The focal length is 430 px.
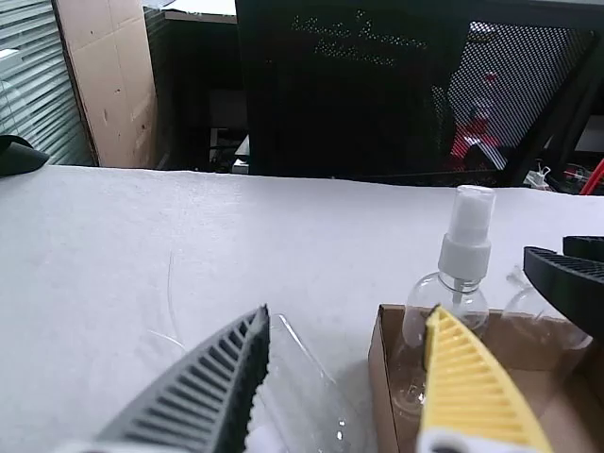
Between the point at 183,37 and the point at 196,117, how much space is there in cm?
38.1

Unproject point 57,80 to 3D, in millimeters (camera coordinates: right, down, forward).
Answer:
(-636, -381, 1103)

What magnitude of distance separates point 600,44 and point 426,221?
0.372 m

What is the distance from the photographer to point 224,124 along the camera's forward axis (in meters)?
2.217

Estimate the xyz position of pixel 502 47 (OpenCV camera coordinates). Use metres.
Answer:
(0.276, -0.250, 0.591)

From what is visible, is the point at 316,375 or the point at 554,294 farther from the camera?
the point at 316,375

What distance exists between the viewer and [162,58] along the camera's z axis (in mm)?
1792

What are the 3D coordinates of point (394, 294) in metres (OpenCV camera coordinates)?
(0.082, 0.059, 0.379)

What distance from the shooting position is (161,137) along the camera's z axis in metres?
1.835

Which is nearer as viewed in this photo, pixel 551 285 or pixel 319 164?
pixel 551 285

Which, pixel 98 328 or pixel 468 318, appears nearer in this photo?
pixel 468 318

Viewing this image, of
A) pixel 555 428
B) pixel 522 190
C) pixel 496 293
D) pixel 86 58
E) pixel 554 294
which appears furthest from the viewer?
pixel 86 58

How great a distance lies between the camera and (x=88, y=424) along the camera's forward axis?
26.9 centimetres

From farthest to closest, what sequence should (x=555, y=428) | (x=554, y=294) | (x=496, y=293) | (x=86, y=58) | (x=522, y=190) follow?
(x=86, y=58), (x=522, y=190), (x=496, y=293), (x=555, y=428), (x=554, y=294)

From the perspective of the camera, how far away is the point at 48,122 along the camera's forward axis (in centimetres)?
108.0

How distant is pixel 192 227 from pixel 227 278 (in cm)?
9.4

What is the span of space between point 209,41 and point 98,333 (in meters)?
1.921

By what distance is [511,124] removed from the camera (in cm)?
67.2

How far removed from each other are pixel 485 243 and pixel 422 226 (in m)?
0.265

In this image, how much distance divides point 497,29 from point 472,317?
0.506 metres

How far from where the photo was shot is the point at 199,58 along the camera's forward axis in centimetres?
203.6

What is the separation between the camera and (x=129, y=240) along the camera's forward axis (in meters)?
0.430

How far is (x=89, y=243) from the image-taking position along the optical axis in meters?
0.422
